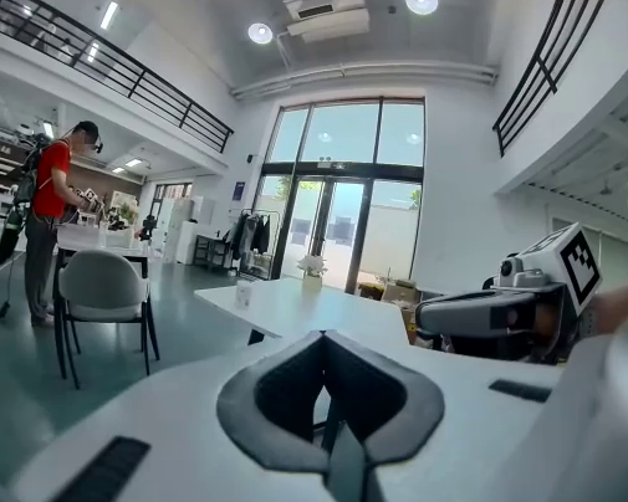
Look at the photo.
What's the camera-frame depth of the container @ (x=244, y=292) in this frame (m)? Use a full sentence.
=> Relative to the camera, the container @ (x=244, y=292) sits at a depth of 0.56 m.
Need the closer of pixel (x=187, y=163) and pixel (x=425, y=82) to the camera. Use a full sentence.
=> Measured from the camera, the closer of pixel (x=187, y=163) and pixel (x=425, y=82) is pixel (x=425, y=82).
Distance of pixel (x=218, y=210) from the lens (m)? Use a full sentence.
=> Pixel (x=218, y=210) is at a depth of 4.39 m.
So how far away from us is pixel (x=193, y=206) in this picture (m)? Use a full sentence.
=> The range from the camera to pixel (x=193, y=206) is 4.37 m.
